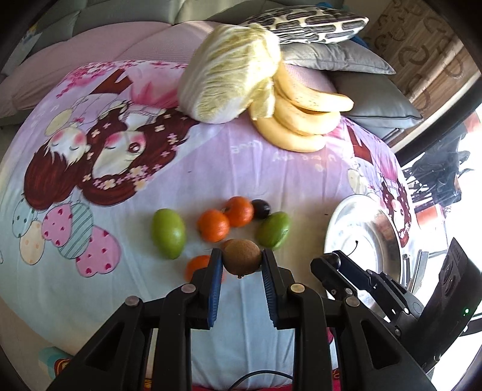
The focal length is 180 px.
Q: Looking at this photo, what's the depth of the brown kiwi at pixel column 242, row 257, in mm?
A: approx. 109mm
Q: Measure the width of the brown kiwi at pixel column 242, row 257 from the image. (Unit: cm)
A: approx. 2.4cm
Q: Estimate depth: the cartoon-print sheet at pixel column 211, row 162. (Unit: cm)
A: approx. 24.6cm
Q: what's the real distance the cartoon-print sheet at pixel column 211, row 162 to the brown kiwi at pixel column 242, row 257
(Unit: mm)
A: approx. 170mm
